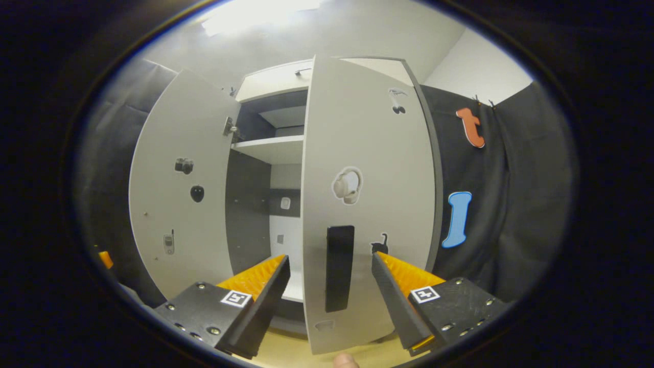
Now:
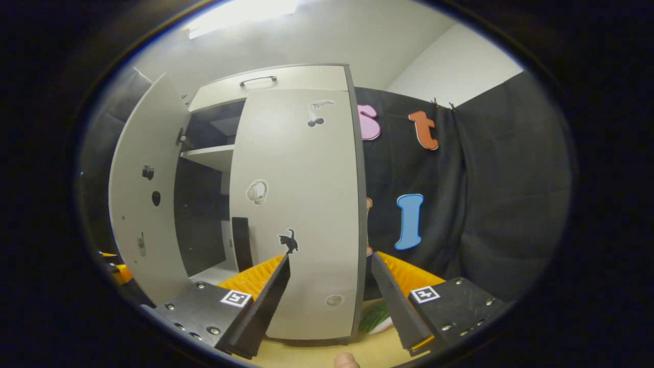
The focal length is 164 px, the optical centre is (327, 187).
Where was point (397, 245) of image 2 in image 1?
[444, 243]
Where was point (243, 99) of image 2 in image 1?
[303, 88]
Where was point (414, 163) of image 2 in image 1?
[463, 160]
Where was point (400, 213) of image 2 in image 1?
[450, 211]
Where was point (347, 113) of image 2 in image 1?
[418, 106]
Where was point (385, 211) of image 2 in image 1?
hidden
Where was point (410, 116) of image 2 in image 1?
[457, 113]
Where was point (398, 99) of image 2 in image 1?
[444, 95]
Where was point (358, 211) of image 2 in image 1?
[434, 206]
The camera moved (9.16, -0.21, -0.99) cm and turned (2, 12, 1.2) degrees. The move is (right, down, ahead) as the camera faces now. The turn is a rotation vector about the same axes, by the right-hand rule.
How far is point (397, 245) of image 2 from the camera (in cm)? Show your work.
In image 1: (444, 243)
Lens distortion: too large to triangulate
Depth ~ 70.6 cm
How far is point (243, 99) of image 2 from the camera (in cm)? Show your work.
In image 1: (303, 88)
Lens distortion: too large to triangulate
Depth ~ 35.3 cm
